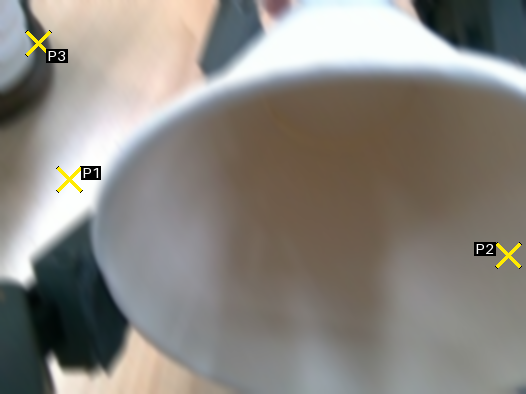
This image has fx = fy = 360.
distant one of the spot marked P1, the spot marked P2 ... spot marked P1
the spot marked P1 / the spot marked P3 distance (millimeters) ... 84
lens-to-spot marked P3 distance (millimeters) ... 205
